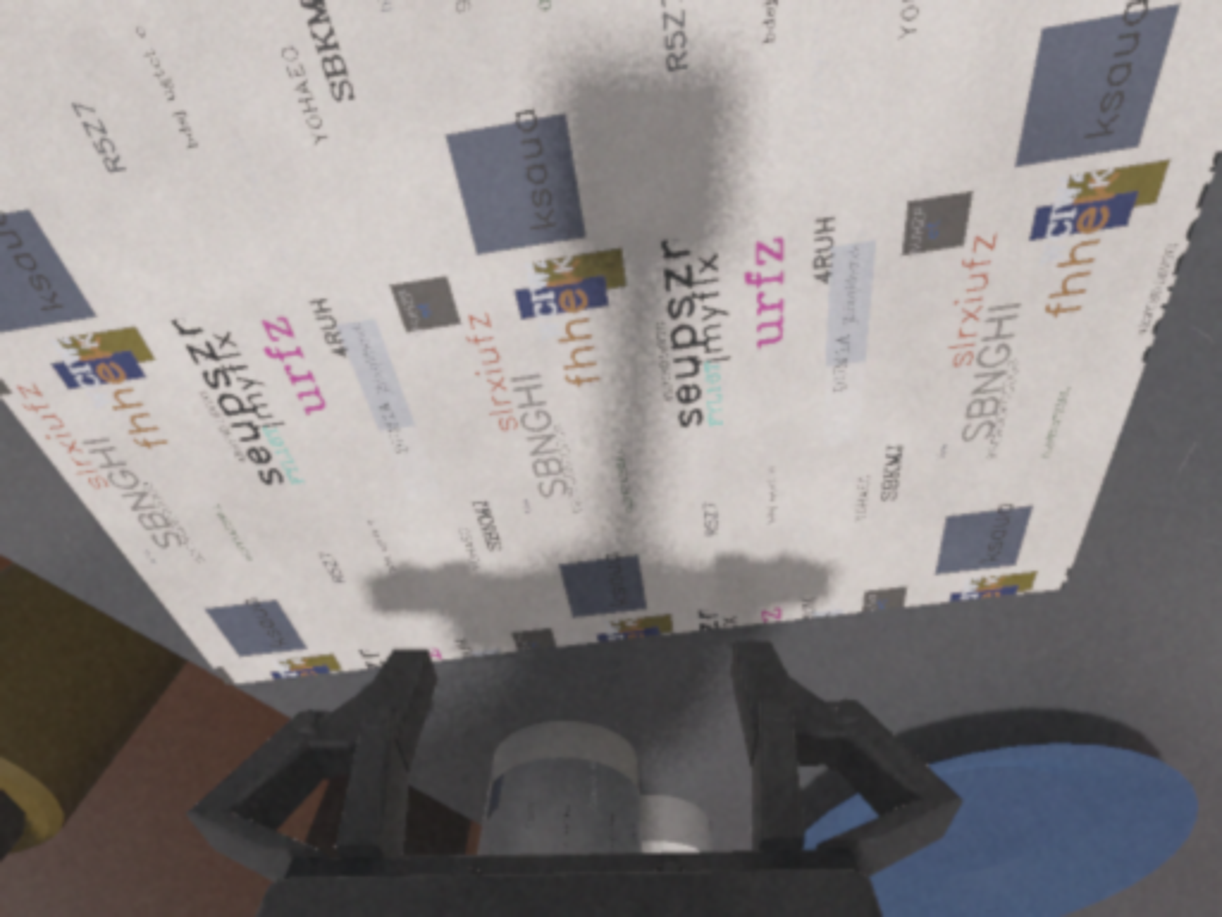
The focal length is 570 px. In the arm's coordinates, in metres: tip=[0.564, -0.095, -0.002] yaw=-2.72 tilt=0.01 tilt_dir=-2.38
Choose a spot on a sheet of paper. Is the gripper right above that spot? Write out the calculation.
Sheet of paper: pixel (588, 302)
Going straight down, the gripper lands at: (586, 552)
Offset right in the picture ≈ 0.003 m
Offset up in the picture ≈ 0.078 m
Picture right, in the arm's axes = (cos(yaw), sin(yaw)) = (cos(-2.72), sin(-2.72)) = (-0.912, -0.409)
Picture up, in the arm's axes = (-sin(yaw), cos(yaw)) = (0.409, -0.912)
Move = offset right × picture right + offset up × picture up = 0.003 × (-0.912, -0.409) + 0.078 × (0.409, -0.912) = (0.029, -0.072) m
Goal = tip + move = (0.564, -0.095) + (0.029, -0.072) = (0.593, -0.167) m
Distance to move = √(0.029² + (-0.072)²) = 0.078 m
Lined up (within 0.02 m)? 0.078 ≥ 0.02, so no
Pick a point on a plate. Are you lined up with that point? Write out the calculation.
Plate: pixel (1034, 832)
Going straight down, the gripper lands at: (586, 552)
Offset right in the picture ≈ 0.203 m
Offset up in the picture ≈ -0.175 m
Picture right, in the arm's axes = (cos(yaw), sin(yaw)) = (cos(-2.72), sin(-2.72)) = (-0.912, -0.409)
Picture up, in the arm's axes = (-sin(yaw), cos(yaw)) = (0.409, -0.912)
Move = offset right × picture right + offset up × picture up = 0.203 × (-0.912, -0.409) + (-0.175) × (0.409, -0.912) = (-0.257, 0.077) m
Goal = tip + move = (0.564, -0.095) + (-0.257, 0.077) = (0.307, -0.018) m
Distance to move = √((-0.257)² + 0.077²) = 0.268 m
Lined up (within 0.02 m)? 0.268 ≥ 0.02, so no
